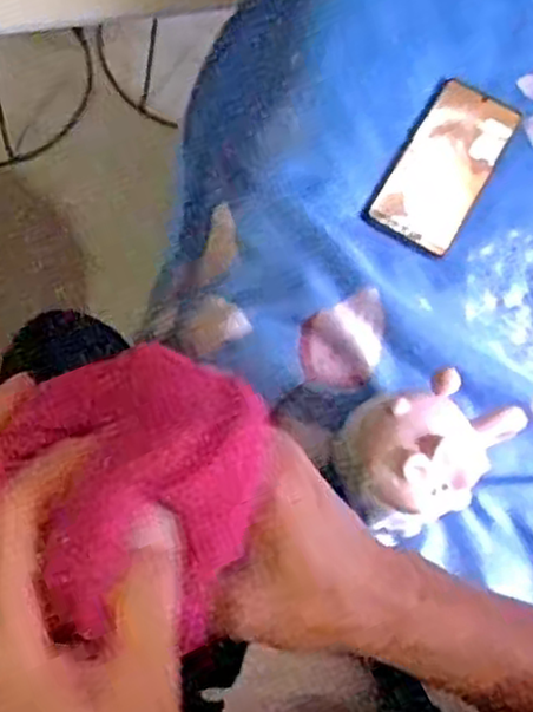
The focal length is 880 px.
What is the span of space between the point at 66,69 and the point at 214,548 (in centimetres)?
116.5

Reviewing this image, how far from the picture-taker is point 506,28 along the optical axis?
807mm

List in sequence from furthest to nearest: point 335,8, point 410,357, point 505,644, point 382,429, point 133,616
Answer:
point 335,8, point 410,357, point 382,429, point 505,644, point 133,616

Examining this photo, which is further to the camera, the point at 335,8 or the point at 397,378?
the point at 335,8

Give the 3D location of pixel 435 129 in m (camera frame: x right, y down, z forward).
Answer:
(0.145, -0.196, 0.764)

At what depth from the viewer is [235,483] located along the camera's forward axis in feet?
0.984

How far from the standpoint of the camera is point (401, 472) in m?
0.608

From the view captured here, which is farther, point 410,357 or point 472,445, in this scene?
point 410,357

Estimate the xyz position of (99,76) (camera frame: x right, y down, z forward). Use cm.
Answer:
(-25.9, -43.4, 132.2)

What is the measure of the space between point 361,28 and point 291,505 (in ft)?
1.877

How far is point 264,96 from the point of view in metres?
0.786

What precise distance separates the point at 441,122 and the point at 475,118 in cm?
2.9

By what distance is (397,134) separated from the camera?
0.764 metres

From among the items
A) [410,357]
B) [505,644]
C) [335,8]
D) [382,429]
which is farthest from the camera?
[335,8]

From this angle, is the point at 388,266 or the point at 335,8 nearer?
the point at 388,266

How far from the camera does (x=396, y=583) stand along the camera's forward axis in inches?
14.73

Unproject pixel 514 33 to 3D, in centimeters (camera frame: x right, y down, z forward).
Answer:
(22.7, -29.6, 81.0)

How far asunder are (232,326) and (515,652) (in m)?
0.378

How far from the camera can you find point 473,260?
0.736m

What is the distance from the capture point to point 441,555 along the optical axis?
0.688 meters

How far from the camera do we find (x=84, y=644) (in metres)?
0.285

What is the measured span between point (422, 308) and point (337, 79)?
8.90 inches

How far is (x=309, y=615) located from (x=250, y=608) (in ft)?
0.085
